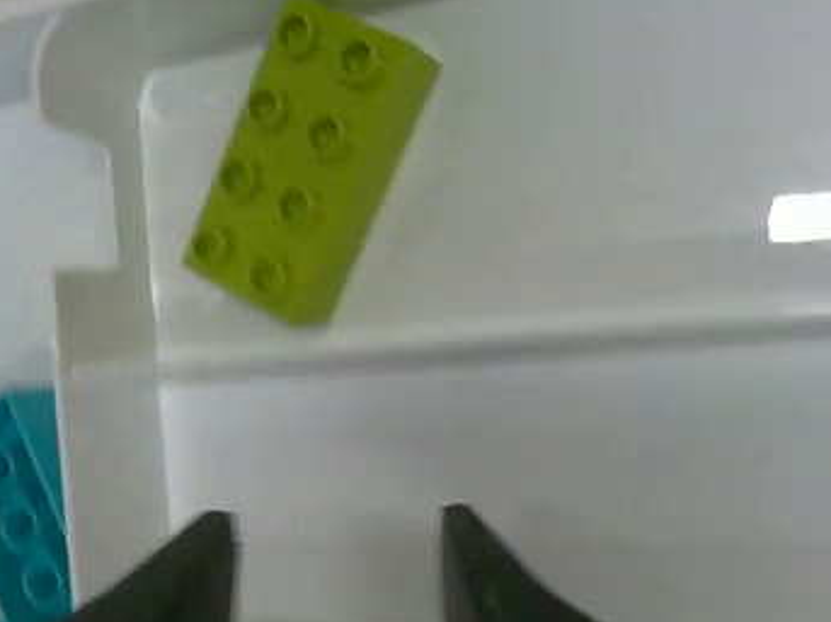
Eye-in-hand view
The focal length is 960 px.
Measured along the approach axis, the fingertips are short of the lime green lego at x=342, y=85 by 95 millimeters.
